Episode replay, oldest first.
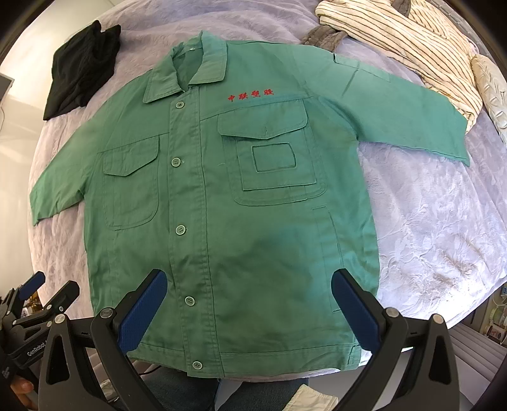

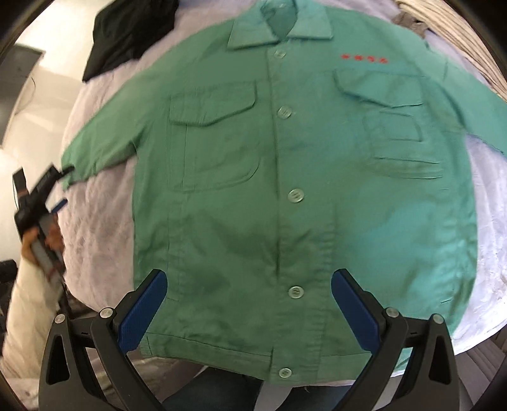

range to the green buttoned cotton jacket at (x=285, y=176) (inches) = 7.9
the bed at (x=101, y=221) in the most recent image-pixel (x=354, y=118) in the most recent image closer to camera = pixel (x=354, y=118) in the most recent image
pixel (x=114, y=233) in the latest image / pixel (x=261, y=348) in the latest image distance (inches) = 11.7
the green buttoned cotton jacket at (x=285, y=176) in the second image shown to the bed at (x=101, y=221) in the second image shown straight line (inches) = 13.5
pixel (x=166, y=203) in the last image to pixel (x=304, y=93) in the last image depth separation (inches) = 2.0
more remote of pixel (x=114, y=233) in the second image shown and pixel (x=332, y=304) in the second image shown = pixel (x=114, y=233) in the second image shown
